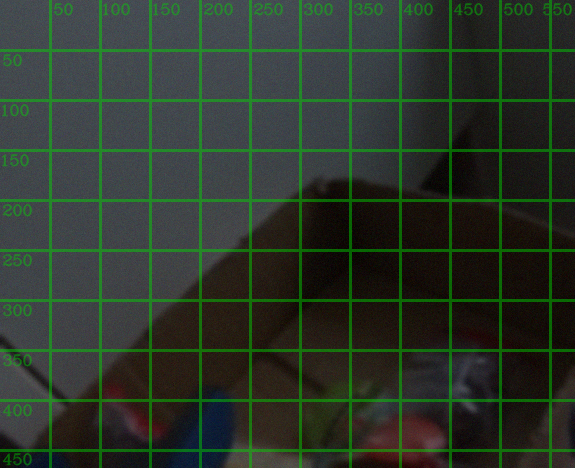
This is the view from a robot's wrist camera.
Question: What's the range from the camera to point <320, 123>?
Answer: 0.422 m

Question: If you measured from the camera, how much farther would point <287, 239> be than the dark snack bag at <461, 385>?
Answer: 0.095 m

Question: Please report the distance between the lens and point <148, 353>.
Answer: 0.229 m

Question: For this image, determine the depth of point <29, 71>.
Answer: 0.238 m

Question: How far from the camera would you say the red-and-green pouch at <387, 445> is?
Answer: 0.158 m

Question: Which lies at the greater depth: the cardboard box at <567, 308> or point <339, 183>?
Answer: point <339, 183>

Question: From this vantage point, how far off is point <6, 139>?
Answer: 0.236 m

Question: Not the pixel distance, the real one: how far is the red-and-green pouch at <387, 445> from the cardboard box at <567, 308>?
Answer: 0.101 m

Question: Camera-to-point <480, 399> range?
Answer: 0.166 m

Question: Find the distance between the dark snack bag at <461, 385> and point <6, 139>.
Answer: 0.249 m

